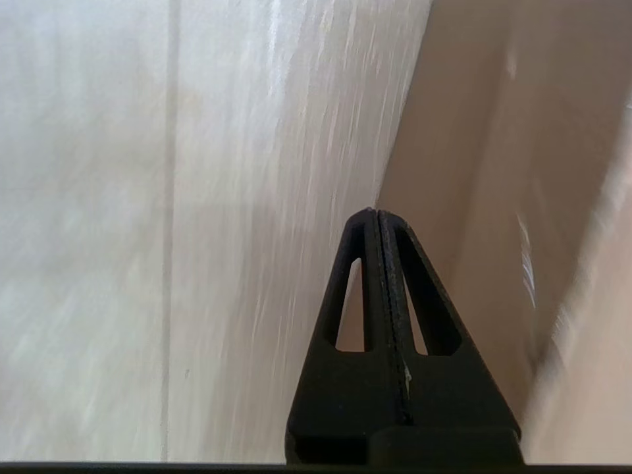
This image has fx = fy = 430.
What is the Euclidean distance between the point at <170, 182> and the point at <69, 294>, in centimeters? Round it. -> 8 cm
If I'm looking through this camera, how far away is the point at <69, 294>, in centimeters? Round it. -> 24 cm
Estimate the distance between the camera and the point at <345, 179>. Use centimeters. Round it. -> 26 cm
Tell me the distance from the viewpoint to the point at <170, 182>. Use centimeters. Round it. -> 23 cm
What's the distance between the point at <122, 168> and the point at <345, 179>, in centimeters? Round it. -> 12 cm
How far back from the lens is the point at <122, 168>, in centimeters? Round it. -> 22 cm
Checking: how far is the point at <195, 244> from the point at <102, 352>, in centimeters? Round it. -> 8 cm
